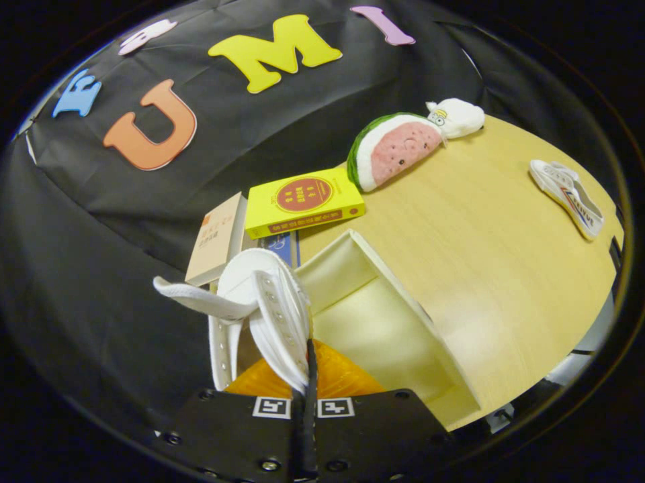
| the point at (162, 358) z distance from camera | 48.5 cm |
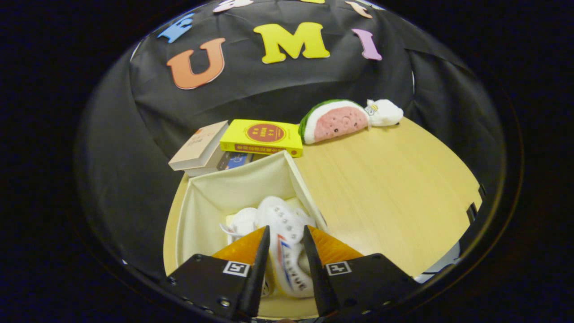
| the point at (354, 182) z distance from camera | 36.1 cm |
